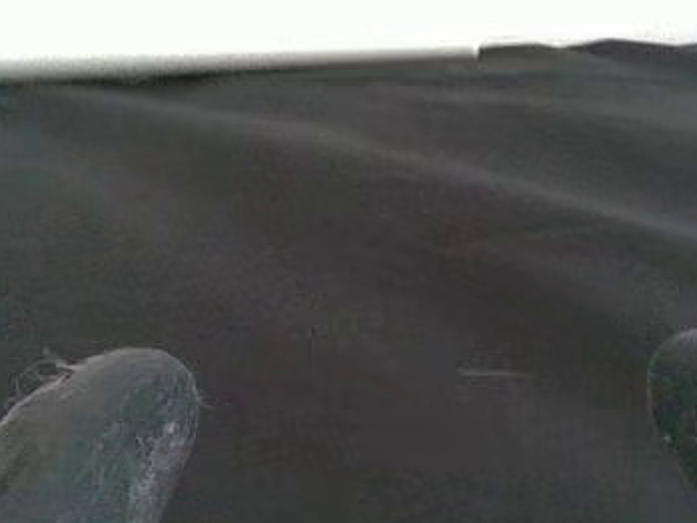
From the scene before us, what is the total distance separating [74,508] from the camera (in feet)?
0.22

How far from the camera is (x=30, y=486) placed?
0.07 m

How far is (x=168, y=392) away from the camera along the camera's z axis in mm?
91

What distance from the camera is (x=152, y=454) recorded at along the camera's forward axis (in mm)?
84
